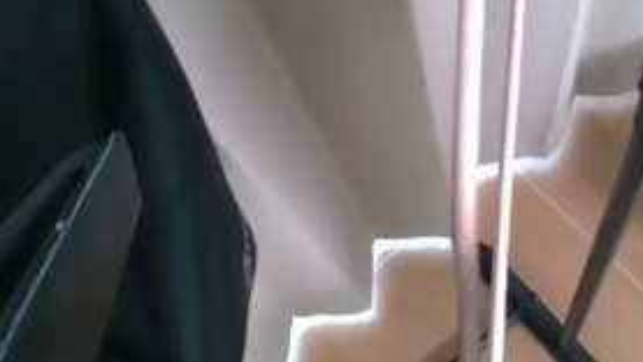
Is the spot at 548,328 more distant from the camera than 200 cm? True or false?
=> False
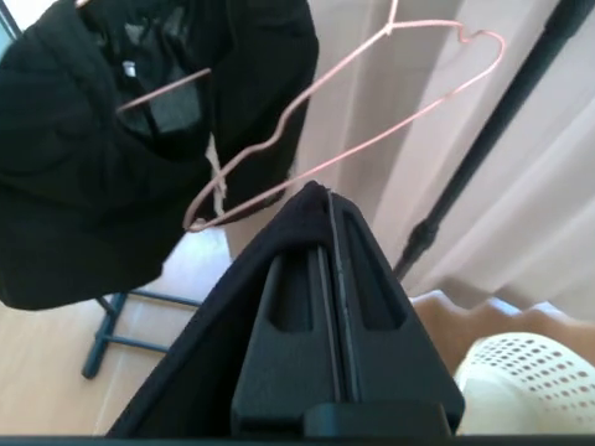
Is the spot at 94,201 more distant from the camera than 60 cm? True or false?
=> False
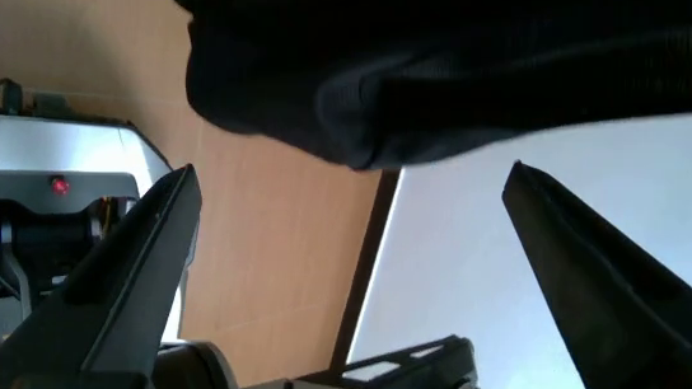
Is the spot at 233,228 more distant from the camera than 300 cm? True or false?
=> False
